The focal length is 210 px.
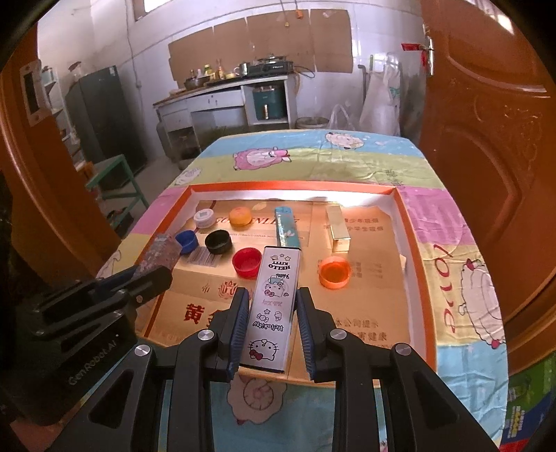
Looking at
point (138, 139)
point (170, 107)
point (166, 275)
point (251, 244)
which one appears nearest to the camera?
point (166, 275)

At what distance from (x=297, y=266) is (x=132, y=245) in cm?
27.0

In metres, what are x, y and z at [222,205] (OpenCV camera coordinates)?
(-0.076, -0.048, 0.307)

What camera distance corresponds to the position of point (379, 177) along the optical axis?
1.056 feet

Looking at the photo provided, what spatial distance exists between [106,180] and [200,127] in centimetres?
136.4

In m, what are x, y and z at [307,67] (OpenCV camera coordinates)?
(0.286, -1.479, 1.416)

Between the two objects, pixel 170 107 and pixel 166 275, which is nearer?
pixel 166 275

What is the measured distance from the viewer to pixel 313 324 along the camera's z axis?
3.38 inches

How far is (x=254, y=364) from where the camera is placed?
0.10 m

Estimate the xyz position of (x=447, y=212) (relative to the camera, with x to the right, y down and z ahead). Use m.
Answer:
(0.261, -0.038, 0.245)

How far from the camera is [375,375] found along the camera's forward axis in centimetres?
6.3

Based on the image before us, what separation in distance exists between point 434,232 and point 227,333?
0.904ft

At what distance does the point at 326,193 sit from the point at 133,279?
23.8 cm

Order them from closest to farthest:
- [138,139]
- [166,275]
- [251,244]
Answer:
[166,275]
[251,244]
[138,139]

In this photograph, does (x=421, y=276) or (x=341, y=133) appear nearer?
(x=421, y=276)

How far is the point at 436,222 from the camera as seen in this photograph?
235 mm

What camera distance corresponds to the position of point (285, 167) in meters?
0.37

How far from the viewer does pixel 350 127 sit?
1.07 meters

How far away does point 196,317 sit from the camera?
0.19 meters

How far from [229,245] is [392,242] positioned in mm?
184

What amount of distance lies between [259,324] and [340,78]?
6.623ft

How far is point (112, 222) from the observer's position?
1301 millimetres
